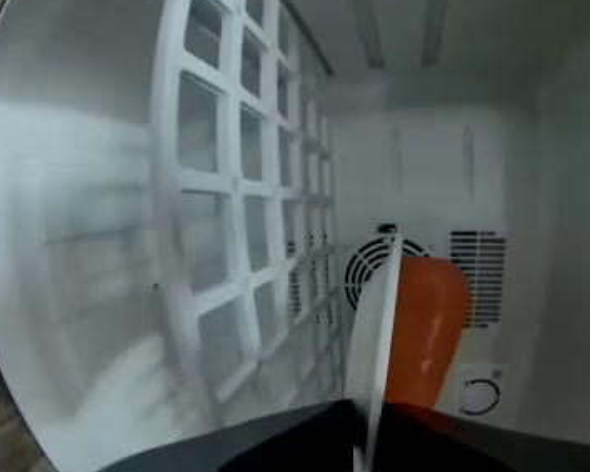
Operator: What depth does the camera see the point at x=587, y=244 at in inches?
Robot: 4.8 inches.
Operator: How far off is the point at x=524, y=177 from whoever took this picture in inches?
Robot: 6.0 inches.
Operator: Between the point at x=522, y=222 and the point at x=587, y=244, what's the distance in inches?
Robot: 2.5 inches.
